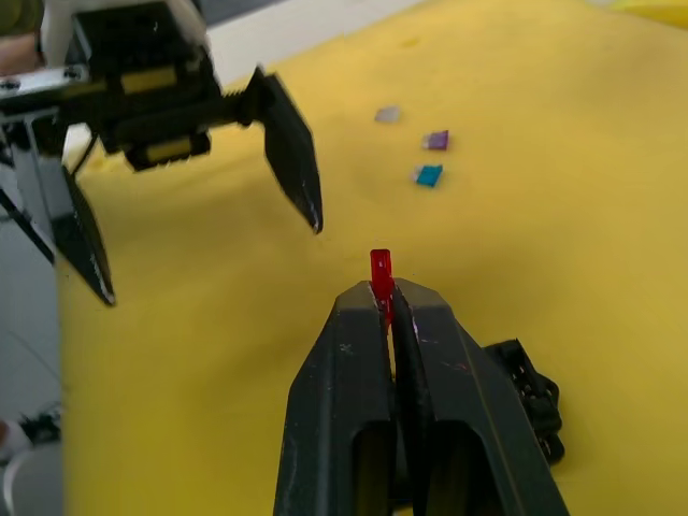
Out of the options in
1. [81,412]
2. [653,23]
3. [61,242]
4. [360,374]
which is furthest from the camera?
[653,23]

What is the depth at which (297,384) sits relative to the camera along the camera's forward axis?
6.5 centimetres

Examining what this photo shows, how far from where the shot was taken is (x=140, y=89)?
6.13 inches

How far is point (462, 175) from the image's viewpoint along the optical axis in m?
0.280

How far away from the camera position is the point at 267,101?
17.3cm

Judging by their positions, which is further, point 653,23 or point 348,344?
point 653,23

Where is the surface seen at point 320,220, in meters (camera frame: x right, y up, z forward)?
(-0.009, 0.015, 0.161)

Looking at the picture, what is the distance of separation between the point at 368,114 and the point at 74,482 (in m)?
0.303

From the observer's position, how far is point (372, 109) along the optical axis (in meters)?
0.352

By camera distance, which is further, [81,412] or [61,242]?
[81,412]

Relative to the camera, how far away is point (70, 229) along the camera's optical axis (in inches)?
5.26

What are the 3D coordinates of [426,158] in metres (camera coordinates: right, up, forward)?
(0.057, 0.072, 0.298)

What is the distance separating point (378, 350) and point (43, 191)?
13.1 centimetres

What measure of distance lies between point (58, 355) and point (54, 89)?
0.537 ft

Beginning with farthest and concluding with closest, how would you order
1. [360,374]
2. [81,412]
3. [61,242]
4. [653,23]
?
1. [653,23]
2. [81,412]
3. [61,242]
4. [360,374]

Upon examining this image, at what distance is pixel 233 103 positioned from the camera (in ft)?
0.587

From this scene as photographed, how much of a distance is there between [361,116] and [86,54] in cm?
23.2

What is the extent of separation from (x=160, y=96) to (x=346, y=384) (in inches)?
5.79

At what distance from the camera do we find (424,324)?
2.88 inches

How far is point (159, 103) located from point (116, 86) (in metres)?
0.016

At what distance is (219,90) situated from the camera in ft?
0.577

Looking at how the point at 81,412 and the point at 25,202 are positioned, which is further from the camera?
the point at 81,412

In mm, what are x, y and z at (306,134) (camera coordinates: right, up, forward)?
(-16, 51, 173)
